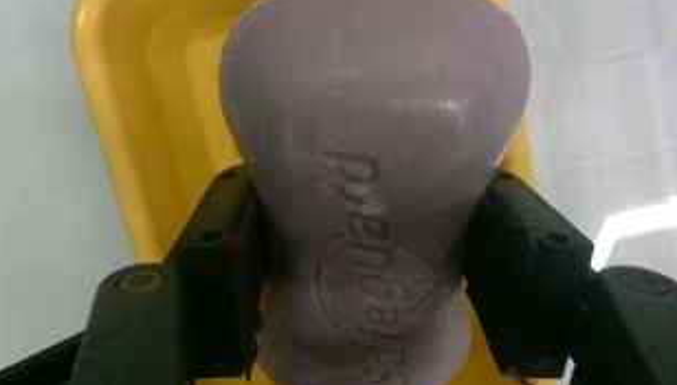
What's the spatial distance between the yellow dish at (126, 56) and point (359, 80)? -> It comes to 6.4 centimetres.
Is the yellow dish at (126, 56) nearer the camera than point (264, 163), or is it the reverse? -> Point (264, 163), I think.
Between point (102, 163) and point (394, 144), which is at greater depth? -> Point (102, 163) lies farther out.
